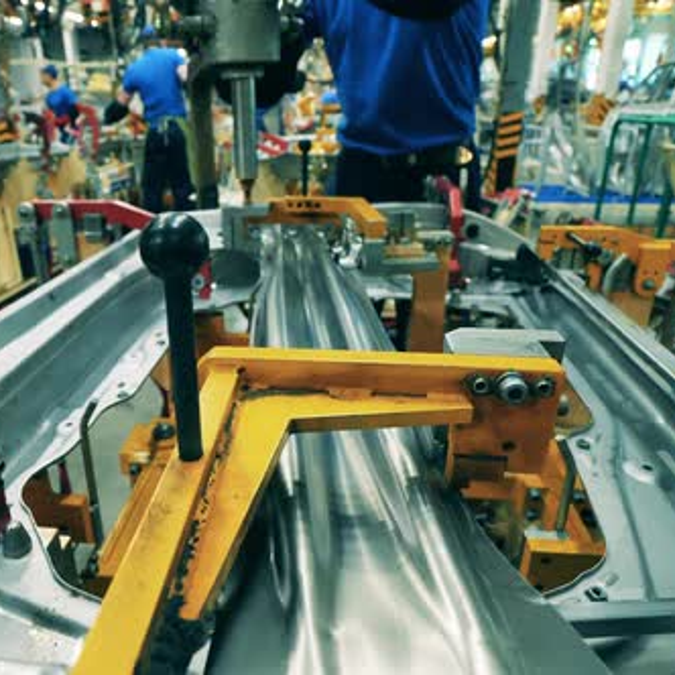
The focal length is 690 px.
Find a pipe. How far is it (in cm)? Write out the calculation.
Position in the image: (202, 141)
Edge pixels: (200, 70), (206, 208)
Span in pixels = sqrt((206 - 200)^2 + (208 - 70)^2) = 138 px
Actual span ≈ 29.9 cm
Distance from the camera = focal length * actual span / span in pixels = 690 * 29.9 / 138 = 149.5 cm
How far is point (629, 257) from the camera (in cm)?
151.8
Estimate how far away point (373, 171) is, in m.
2.190
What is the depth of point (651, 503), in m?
0.909
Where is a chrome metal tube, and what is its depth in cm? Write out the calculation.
Position in the image: (244, 127)
Edge pixels: (242, 74), (247, 179)
Span in pixels = sqrt((247 - 242)^2 + (179 - 74)^2) = 105 px
Actual span ≈ 19.9 cm
Distance from the camera = focal length * actual span / span in pixels = 690 * 19.9 / 105 = 130.8 cm
